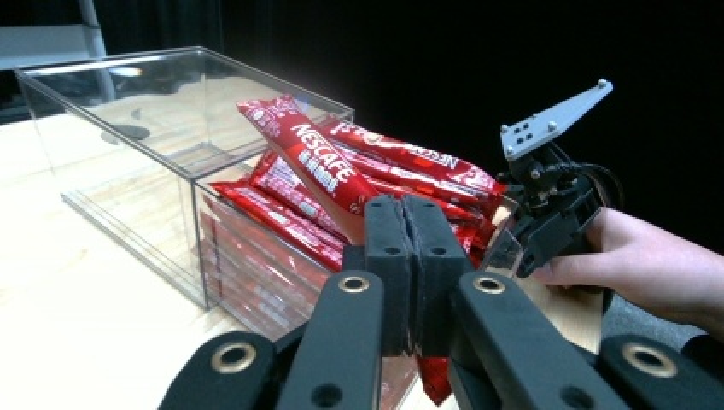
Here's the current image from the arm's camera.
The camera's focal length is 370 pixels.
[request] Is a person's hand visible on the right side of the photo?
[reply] Yes, a hand is visible on the right side.
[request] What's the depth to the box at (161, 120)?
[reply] 36.0 cm
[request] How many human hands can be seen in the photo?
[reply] One hand
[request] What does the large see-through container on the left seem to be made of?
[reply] It seems to be made of clear plastic.
